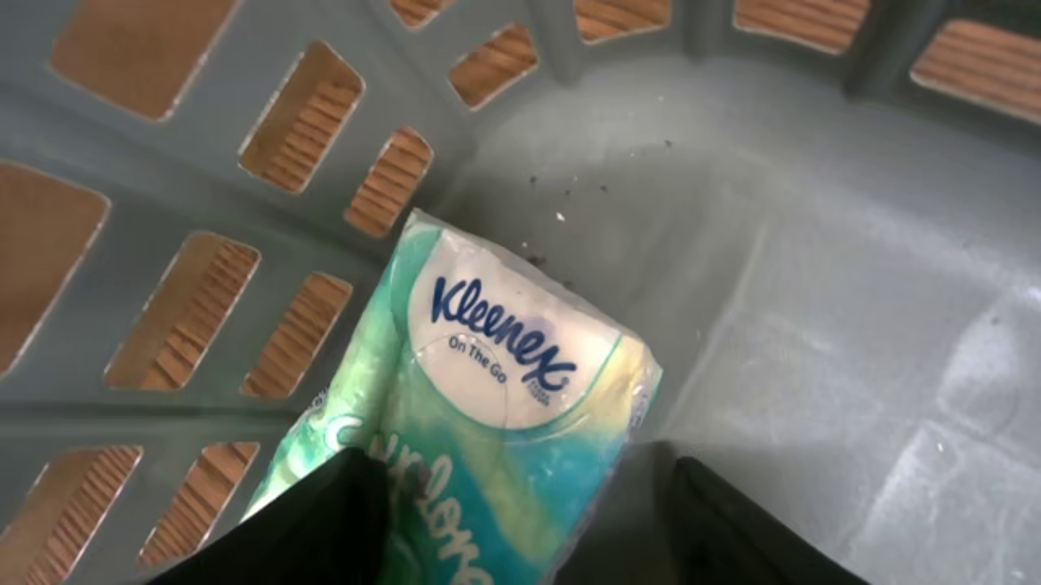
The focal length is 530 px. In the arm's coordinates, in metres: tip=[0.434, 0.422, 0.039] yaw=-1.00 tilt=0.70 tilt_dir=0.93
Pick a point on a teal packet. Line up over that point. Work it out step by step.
Teal packet: at (493, 387)
Going straight down, the gripper lands at: (518, 481)
Offset right in the image ~ 0.002 m
Offset up in the image ~ 0.016 m
Image right, in the arm's axes = (cos(yaw), sin(yaw)) = (cos(-1.00), sin(-1.00)) = (0.540, -0.841)
Image up, in the arm's axes = (-sin(yaw), cos(yaw)) = (0.841, 0.540)
Move = offset right * image right + offset up * image up = 0.002 * (0.540, -0.841) + 0.016 * (0.841, 0.540) = (0.015, 0.007) m
New position = tip + move = (0.434, 0.422) + (0.015, 0.007) = (0.449, 0.429) m
Distance to move = sqrt(0.015**2 + 0.007**2) = 0.017 m
Lined up already (within 0.02 m)? 0.017 < 0.02, so yes
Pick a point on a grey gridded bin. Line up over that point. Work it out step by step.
Grey gridded bin: at (807, 244)
Going straight down, the gripper lands at: (518, 481)
Offset right in the image ~ 0.053 m
Offset up in the image ~ 0.044 m
Image right, in the arm's axes = (cos(yaw), sin(yaw)) = (cos(-1.00), sin(-1.00)) = (0.540, -0.841)
Image up, in the arm's axes = (-sin(yaw), cos(yaw)) = (0.841, 0.540)
Move = offset right * image right + offset up * image up = 0.053 * (0.540, -0.841) + 0.044 * (0.841, 0.540) = (0.066, -0.021) m
New position = tip + move = (0.434, 0.422) + (0.066, -0.021) = (0.500, 0.401) m
Distance to move = sqrt(0.066**2 + (-0.021)**2) = 0.069 m
Lined up already (within 0.02 m)? 0.069 >= 0.02, so no
